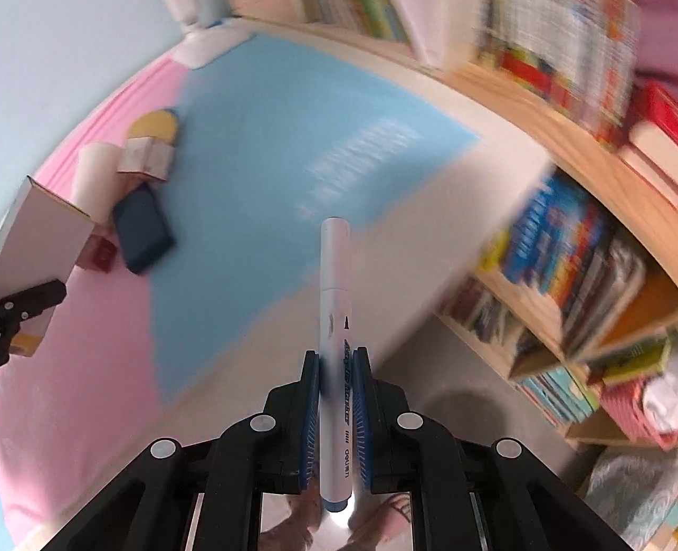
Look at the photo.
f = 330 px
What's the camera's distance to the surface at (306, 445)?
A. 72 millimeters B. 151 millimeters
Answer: A
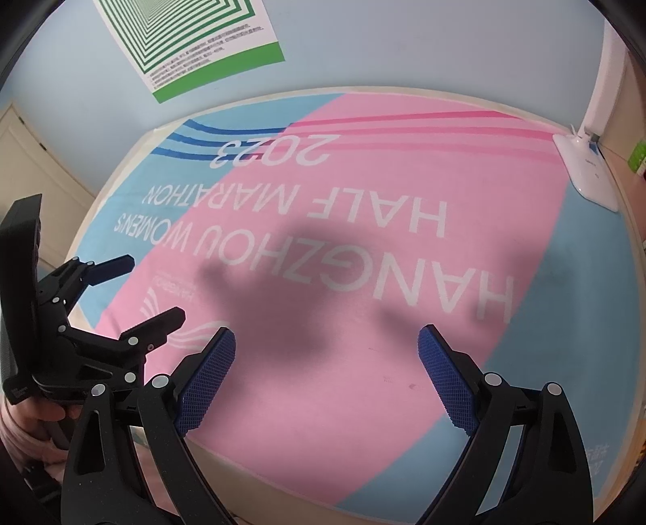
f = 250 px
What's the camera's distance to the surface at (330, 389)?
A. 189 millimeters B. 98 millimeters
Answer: A
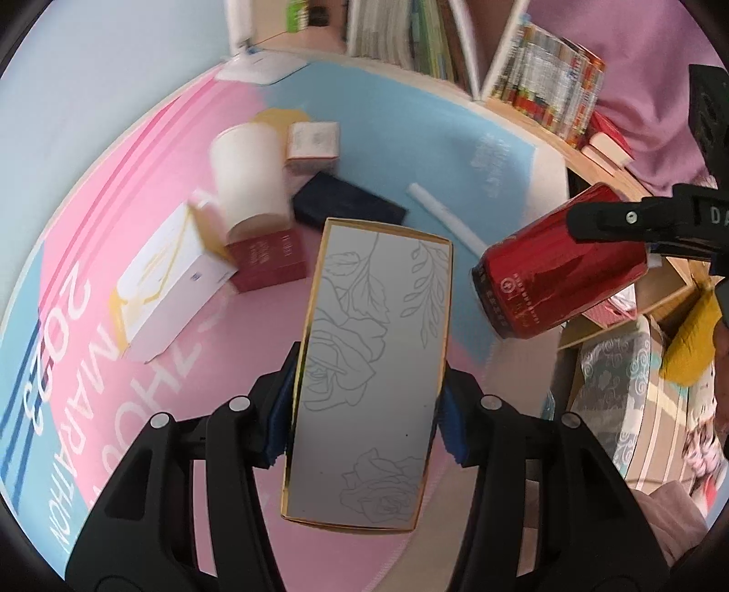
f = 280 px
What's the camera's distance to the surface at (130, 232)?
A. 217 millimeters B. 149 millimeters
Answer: A
